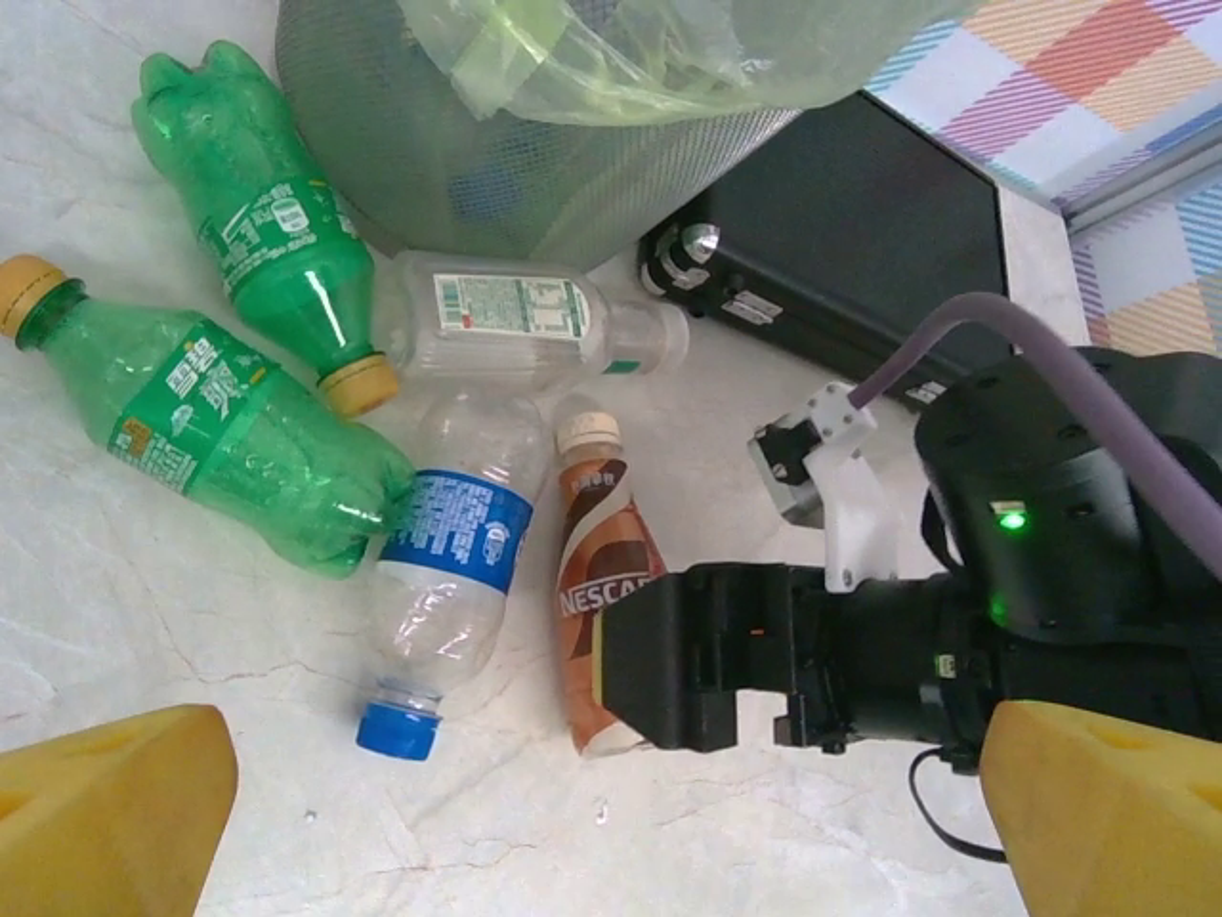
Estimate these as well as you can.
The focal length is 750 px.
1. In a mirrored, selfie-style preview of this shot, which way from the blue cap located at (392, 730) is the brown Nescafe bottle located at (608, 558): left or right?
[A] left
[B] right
A
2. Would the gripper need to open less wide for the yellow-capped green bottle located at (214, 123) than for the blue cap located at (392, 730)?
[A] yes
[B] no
B
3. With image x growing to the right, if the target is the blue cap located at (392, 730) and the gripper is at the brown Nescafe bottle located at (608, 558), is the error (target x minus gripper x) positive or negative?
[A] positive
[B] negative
B
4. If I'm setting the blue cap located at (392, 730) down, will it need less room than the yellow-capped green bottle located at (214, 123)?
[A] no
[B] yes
B
